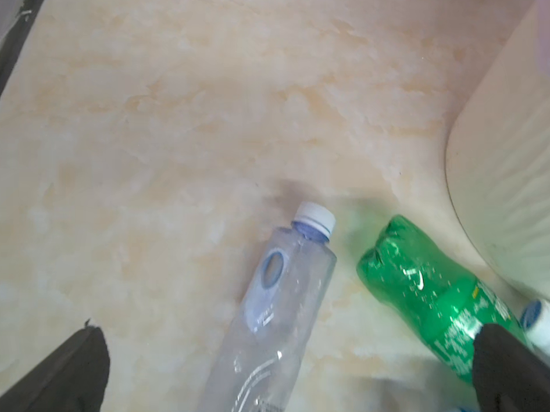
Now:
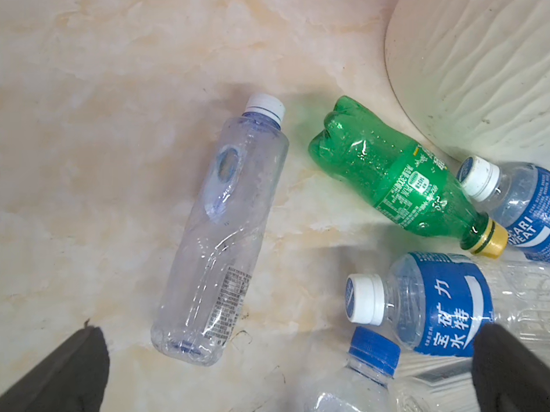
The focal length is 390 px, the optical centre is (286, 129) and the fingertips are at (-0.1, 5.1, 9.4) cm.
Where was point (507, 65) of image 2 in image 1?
out of view
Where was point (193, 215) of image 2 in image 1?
[234, 322]
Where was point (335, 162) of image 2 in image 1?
[384, 286]
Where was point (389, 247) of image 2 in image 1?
[439, 390]
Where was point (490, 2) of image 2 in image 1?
out of view
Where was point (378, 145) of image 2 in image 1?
[433, 279]
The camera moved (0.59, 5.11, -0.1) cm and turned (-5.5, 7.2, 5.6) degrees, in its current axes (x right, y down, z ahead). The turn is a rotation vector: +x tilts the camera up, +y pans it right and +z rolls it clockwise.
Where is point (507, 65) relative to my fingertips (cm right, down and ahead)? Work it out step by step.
In image 1: out of view, so can't triangulate
Estimated depth ≈ 24.6 cm
Right of the camera ≈ 14.0 cm
Down from the camera ≈ -3.7 cm
From the fingertips = (right, down, depth) - fingertips = (14.0, -3.7, 24.6) - (-0.1, 5.1, 9.4) = (14.1, -8.8, 15.2) cm
Between the fingers? no
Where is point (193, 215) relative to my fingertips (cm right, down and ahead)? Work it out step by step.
In image 1: (234, 322)
Lens distortion: small, but non-square pixels can throw off triangulation
Estimated depth ≈ 27.8 cm
Right of the camera ≈ -6.6 cm
Down from the camera ≈ 5.7 cm
From the fingertips = (right, down, depth) - fingertips = (-6.6, 5.7, 27.8) - (-0.1, 5.1, 9.4) = (-6.5, 0.6, 18.4) cm
Between the fingers? no
